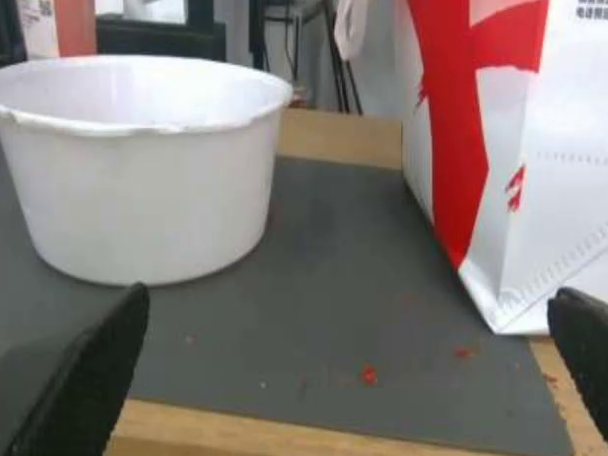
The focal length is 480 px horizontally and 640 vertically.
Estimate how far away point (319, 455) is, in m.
0.235
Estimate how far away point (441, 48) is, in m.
0.328
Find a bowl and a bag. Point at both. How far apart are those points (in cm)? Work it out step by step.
Bowl: pixel (140, 155), depth ≈ 28.8 cm
Bag: pixel (590, 88), depth ≈ 27.9 cm
Offset in the image plane ≈ 26.8 cm
Depth offset = 28.8 − 27.9 = 0.9 cm
Straight-line distance = √(offset in the image plane² + depth offset²) = √(26.8² + 0.9²) = 26.8 cm
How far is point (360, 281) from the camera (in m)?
0.373
